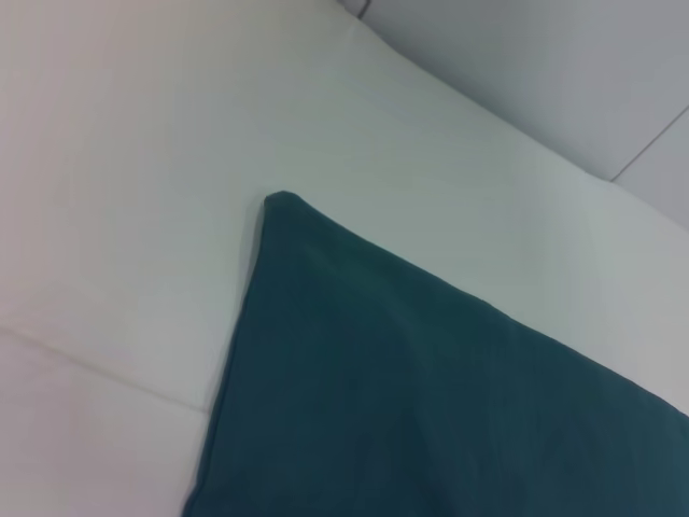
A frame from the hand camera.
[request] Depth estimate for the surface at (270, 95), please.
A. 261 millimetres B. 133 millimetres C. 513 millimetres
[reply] C. 513 millimetres
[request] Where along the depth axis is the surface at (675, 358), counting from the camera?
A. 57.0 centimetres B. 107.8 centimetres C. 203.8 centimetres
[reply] A. 57.0 centimetres
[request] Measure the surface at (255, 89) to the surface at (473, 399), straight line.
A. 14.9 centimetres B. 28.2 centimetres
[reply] B. 28.2 centimetres
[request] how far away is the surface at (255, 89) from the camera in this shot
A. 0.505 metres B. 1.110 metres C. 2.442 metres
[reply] A. 0.505 metres
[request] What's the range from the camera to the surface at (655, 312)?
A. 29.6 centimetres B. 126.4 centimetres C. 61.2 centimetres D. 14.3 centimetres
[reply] C. 61.2 centimetres
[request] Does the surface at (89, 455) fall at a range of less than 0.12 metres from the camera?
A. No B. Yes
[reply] A. No
